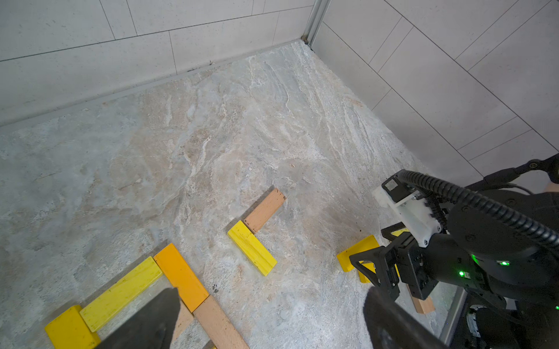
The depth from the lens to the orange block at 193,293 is 26.5 centimeters.
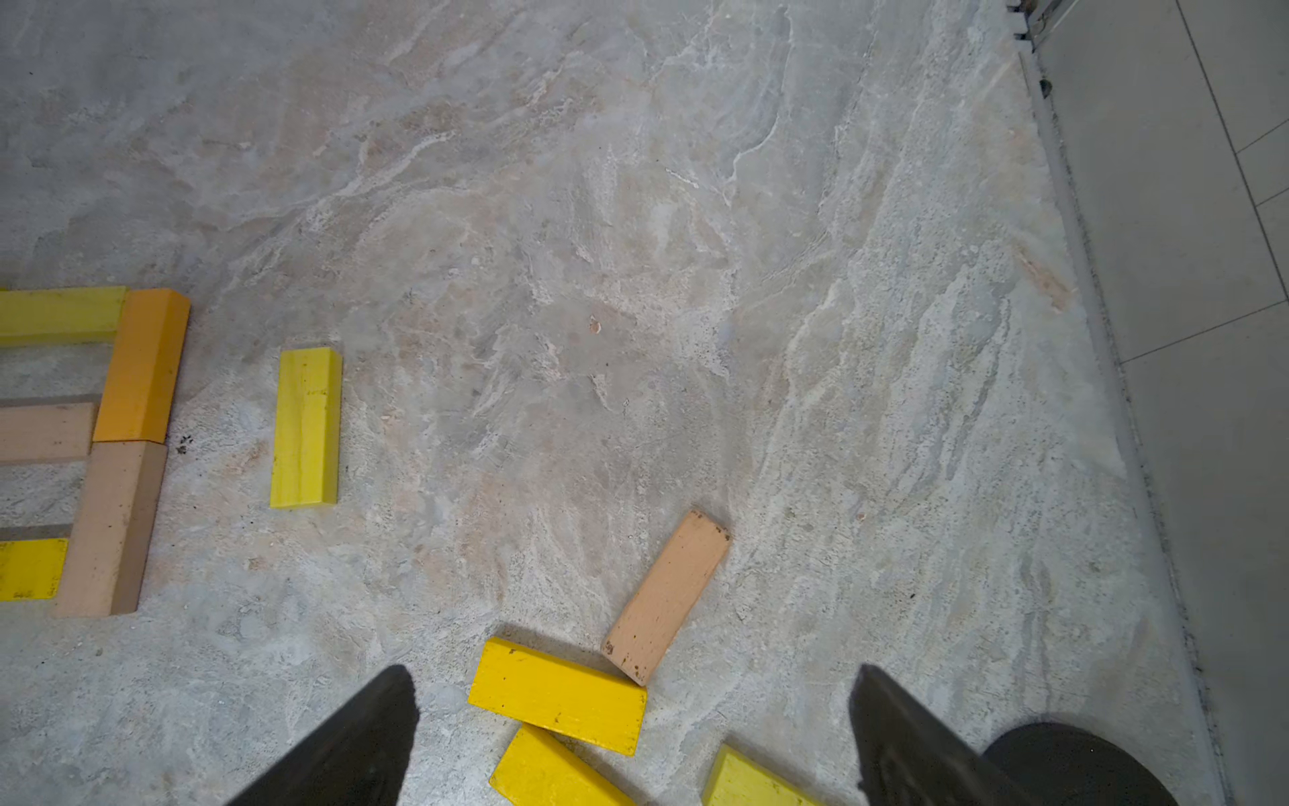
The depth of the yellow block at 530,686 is 24.0 centimeters.
